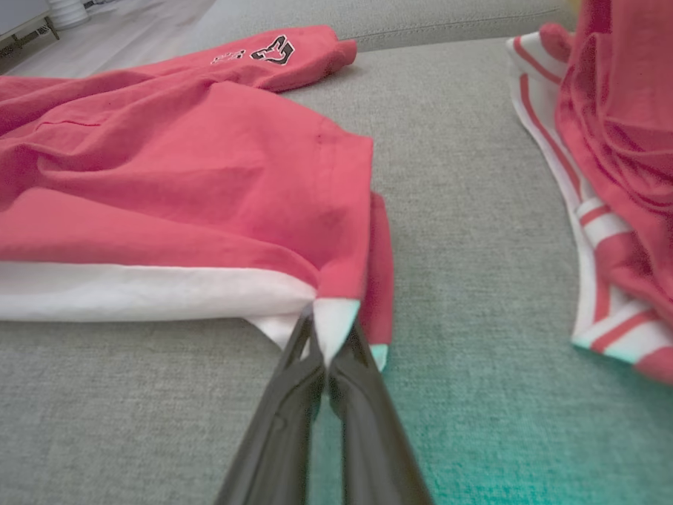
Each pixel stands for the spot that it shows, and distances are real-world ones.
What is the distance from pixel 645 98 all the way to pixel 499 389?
104 millimetres

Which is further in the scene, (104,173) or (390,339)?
(104,173)

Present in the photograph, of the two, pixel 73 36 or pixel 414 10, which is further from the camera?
pixel 73 36

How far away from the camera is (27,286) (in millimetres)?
125

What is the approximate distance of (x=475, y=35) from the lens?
0.472 meters

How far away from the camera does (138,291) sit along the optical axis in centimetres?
11.8

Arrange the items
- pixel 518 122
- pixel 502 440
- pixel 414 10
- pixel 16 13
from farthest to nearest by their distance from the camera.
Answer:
pixel 16 13, pixel 414 10, pixel 518 122, pixel 502 440

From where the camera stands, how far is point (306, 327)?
9.1cm

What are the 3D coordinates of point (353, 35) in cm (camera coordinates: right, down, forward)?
(2.0, -26.8, 47.4)

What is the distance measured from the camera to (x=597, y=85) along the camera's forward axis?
129 millimetres

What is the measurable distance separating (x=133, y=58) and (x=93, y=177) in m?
2.031

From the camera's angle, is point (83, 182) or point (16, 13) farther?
point (16, 13)

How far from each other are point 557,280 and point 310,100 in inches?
6.67

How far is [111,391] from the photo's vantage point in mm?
105

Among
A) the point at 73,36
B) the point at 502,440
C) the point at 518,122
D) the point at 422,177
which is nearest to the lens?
the point at 502,440

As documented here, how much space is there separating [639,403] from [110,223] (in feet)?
0.572

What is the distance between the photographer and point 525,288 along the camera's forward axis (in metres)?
0.115

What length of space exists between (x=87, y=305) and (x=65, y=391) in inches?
1.12

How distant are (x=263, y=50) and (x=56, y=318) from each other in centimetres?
23.9

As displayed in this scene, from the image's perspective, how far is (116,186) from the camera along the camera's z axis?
15.6 centimetres

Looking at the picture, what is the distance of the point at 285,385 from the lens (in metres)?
0.072

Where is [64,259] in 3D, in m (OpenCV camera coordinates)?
(-0.098, 0.002, 0.127)

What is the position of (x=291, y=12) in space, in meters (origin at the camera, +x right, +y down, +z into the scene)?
(-0.060, -0.317, 0.503)
